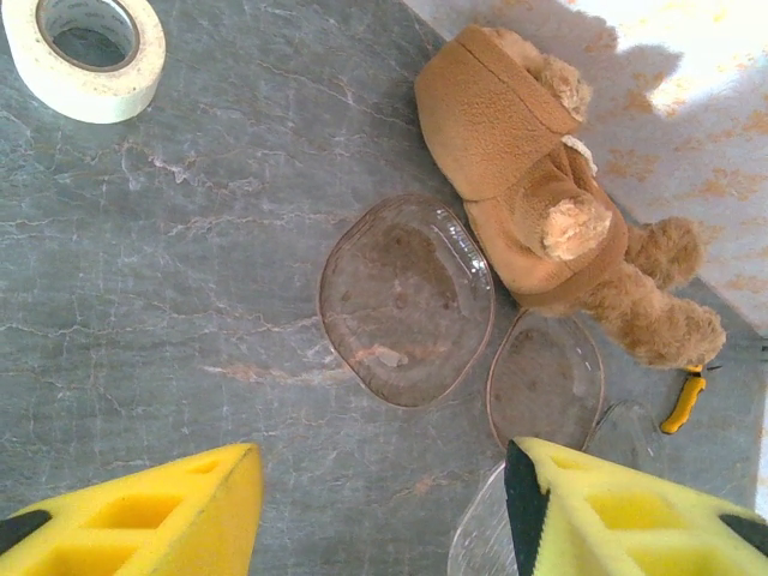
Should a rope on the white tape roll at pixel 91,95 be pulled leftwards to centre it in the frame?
No.
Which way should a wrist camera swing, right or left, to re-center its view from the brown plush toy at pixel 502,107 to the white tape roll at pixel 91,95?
Left.
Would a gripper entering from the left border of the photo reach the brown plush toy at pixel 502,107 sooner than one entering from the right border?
No.
